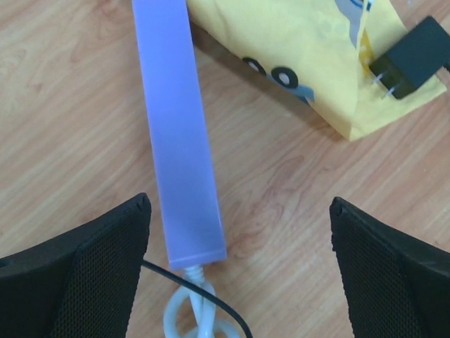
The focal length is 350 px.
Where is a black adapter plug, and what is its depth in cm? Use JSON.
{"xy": [424, 50], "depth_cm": 24.2}
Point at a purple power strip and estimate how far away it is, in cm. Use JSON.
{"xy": [194, 235], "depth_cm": 18.5}
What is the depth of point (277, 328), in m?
0.23
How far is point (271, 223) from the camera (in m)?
0.24
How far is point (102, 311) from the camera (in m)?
0.10
